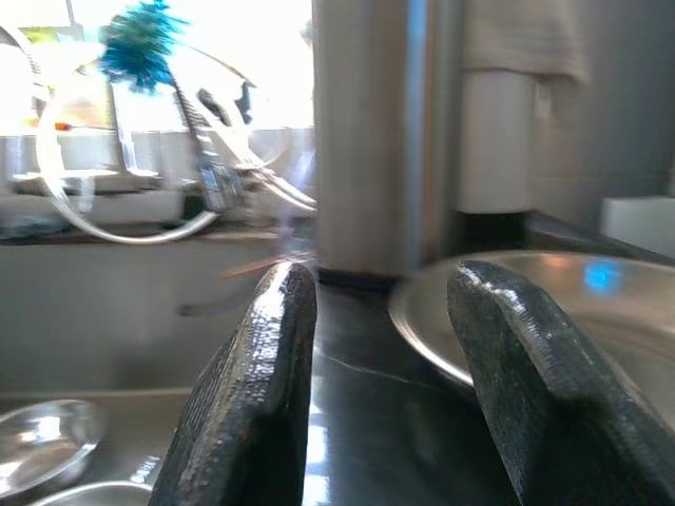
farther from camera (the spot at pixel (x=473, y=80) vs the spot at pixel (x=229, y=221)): The spot at pixel (x=229, y=221)
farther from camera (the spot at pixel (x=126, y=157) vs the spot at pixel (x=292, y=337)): The spot at pixel (x=126, y=157)
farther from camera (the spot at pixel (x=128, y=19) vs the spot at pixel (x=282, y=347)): The spot at pixel (x=128, y=19)
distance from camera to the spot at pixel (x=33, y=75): 20 inches
